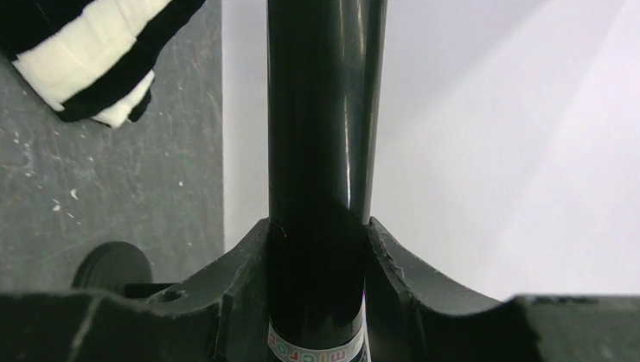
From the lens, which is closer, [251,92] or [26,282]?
[26,282]

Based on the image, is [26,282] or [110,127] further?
[110,127]

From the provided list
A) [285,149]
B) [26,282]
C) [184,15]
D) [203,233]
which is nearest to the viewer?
[285,149]

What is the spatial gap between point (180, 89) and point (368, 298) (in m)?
0.581

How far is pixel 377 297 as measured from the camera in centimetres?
9.9

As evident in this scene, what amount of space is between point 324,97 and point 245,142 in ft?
2.265

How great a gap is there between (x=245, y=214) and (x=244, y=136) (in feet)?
0.523

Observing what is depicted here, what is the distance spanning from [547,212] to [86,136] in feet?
2.315

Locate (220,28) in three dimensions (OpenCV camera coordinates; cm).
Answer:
(-20.7, -32.0, 78.0)

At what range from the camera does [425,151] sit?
0.700 meters

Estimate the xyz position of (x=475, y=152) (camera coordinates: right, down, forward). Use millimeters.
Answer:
(285, -52, 683)

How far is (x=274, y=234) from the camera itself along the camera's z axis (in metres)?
0.118

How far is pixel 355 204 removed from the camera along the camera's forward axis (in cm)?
11.0

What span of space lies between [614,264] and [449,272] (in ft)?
0.886

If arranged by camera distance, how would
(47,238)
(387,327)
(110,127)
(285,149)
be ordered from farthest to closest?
(110,127) → (47,238) → (285,149) → (387,327)

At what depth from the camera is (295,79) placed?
0.097 m

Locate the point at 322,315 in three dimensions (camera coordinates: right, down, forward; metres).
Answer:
(0.001, 0.042, 0.115)

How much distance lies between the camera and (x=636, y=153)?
62.9cm

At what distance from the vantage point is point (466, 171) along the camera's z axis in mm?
682

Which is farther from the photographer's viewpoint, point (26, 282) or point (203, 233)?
point (203, 233)

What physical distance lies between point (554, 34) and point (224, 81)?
64.6 centimetres

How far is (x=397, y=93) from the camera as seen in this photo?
72.3cm

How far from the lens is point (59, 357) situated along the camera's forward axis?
3.1 cm
